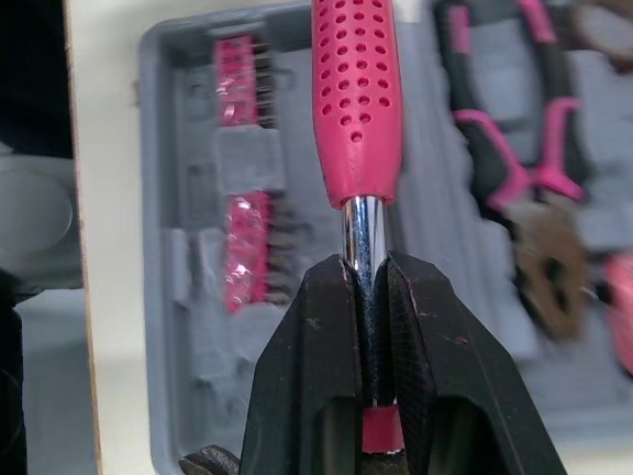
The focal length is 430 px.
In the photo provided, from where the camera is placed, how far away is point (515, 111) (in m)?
0.185

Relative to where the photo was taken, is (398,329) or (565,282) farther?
(565,282)

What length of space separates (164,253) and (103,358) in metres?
0.056

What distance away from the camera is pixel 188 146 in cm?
19.9

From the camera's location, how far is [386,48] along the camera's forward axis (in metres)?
0.108

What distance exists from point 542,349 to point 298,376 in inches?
5.38

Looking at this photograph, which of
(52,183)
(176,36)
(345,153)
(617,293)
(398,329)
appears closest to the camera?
(398,329)

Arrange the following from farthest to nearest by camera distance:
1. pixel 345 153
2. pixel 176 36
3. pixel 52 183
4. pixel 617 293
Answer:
pixel 52 183 → pixel 176 36 → pixel 617 293 → pixel 345 153

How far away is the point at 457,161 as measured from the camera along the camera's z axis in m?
0.178

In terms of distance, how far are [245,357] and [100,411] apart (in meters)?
0.073

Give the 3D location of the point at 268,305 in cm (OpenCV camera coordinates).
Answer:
(-1.9, 2.7, 17.0)

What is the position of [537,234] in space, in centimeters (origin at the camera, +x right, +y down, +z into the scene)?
(8.8, -0.1, 16.7)

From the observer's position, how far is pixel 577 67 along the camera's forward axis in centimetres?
18.6

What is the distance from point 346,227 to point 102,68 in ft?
0.627

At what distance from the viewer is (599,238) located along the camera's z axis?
0.551ft

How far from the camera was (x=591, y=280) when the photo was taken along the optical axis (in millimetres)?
166

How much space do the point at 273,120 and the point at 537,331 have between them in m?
0.140

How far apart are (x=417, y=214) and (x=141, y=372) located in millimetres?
135

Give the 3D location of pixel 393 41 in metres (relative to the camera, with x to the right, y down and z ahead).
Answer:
(0.020, -0.051, 0.111)

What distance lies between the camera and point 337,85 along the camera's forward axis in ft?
0.339

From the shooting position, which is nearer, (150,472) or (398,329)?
(398,329)

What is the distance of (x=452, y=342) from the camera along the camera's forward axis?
64 millimetres
